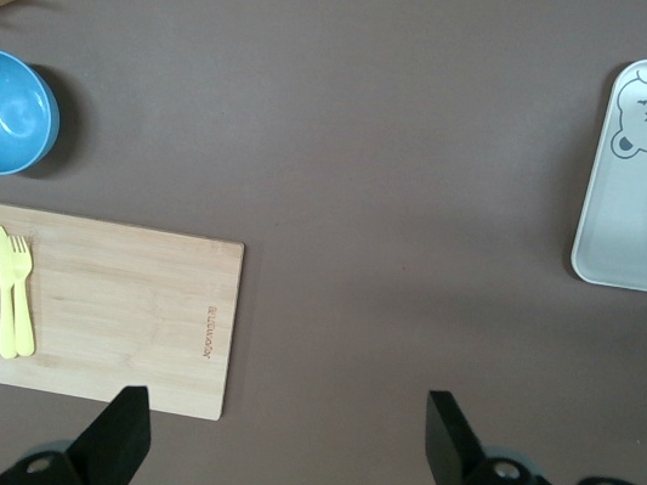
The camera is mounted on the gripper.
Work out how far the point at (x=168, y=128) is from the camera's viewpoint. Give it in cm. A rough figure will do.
56 cm
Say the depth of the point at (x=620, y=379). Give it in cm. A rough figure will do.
62 cm
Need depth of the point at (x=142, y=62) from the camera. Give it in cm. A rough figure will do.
55 cm
